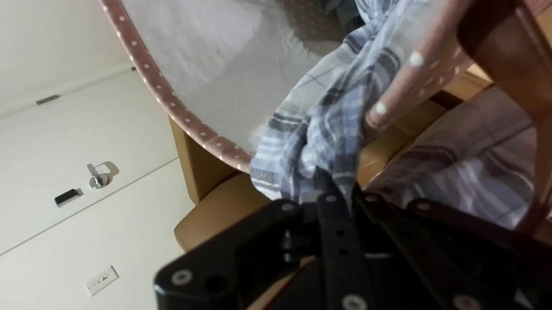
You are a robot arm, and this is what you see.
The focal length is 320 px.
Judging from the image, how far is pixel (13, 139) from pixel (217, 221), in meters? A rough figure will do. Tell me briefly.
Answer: The direct distance between pixel (13, 139) and pixel (217, 221) works out to 1.4 m.
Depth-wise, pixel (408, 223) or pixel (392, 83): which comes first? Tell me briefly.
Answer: The nearer to the camera, of pixel (408, 223) and pixel (392, 83), is pixel (408, 223).
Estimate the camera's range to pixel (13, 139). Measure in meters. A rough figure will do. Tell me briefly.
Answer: In camera coordinates, pixel (13, 139) has a depth of 1.8 m.
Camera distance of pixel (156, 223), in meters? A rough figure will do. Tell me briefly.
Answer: From the lens, pixel (156, 223) is about 1.5 m away.
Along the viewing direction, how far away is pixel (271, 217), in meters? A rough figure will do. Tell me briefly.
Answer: Looking through the camera, pixel (271, 217) is about 0.1 m away.
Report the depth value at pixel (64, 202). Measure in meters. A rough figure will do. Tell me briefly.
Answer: Seen from the camera, pixel (64, 202) lies at a depth of 1.5 m.
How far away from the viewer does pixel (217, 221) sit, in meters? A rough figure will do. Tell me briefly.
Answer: Relative to the camera, pixel (217, 221) sits at a depth of 1.3 m.
